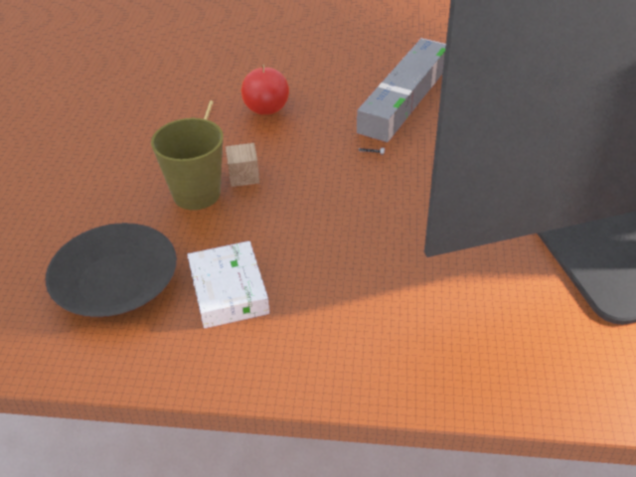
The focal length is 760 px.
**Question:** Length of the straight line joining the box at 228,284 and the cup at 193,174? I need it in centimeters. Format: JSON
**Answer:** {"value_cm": 15.1}

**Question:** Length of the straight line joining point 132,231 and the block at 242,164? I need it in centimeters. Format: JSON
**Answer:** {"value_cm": 15.7}

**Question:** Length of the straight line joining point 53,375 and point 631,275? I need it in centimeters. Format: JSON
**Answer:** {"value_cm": 59.7}

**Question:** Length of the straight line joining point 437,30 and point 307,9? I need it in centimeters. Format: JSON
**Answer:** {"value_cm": 22.2}

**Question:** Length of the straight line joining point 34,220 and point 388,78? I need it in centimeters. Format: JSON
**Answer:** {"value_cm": 49.7}

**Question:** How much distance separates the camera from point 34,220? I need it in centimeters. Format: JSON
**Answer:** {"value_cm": 90.3}

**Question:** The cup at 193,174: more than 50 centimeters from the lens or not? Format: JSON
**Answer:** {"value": true}

